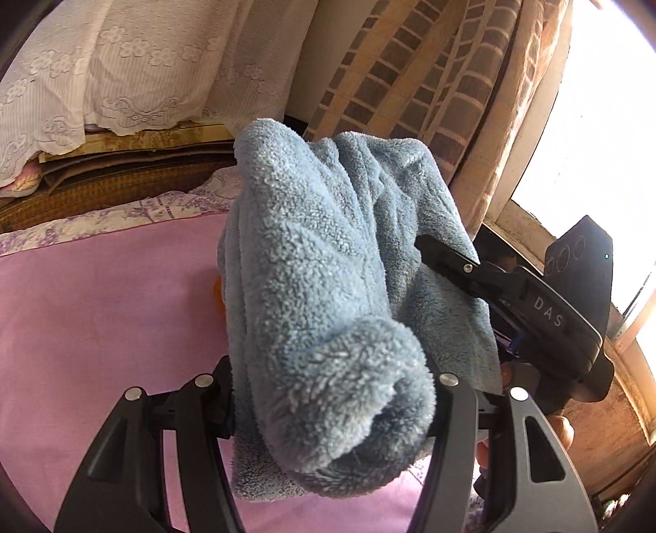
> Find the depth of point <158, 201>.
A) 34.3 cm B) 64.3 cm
A)
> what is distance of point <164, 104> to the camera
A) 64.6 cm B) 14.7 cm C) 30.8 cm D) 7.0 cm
C)
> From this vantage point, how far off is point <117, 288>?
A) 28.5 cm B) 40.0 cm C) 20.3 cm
C)
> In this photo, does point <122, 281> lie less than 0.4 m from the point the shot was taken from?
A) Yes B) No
A)
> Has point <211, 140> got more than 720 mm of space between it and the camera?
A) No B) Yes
A)
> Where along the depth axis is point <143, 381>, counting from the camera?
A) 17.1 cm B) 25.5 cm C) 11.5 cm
A)
